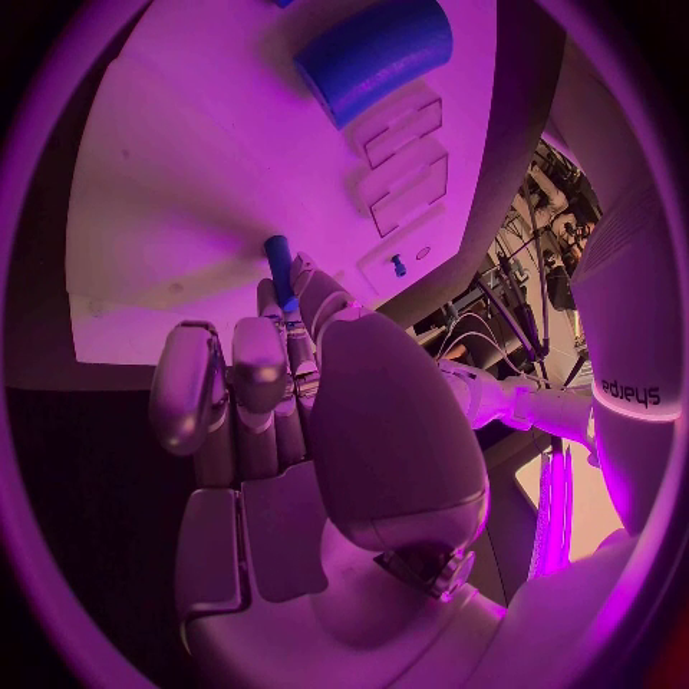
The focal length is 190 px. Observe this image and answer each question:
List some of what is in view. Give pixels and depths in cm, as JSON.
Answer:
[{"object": "peg", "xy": [280, 270], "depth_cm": 11.8}, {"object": "board", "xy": [187, 187], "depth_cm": 6.9}]

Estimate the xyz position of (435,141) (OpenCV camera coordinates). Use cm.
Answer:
(6.5, -10.9, 9.2)

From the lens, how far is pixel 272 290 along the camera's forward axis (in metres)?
0.12

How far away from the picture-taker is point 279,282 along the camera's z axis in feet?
0.39

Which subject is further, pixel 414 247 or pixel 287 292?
pixel 414 247

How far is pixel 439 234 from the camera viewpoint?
0.726 ft

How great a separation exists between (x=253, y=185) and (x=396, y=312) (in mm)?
395

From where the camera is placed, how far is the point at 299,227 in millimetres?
133

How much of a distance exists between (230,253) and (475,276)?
0.76 meters

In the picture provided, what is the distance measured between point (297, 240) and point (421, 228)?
0.457 ft

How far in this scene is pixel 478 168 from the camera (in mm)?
140

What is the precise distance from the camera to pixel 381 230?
145 millimetres

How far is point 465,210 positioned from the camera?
19.7cm

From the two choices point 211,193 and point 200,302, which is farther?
point 200,302

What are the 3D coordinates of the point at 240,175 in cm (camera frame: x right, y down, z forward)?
(-5.4, -7.3, 8.2)

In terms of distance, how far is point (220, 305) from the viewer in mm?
154

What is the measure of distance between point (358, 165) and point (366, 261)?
10.3 centimetres

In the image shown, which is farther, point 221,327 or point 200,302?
point 221,327
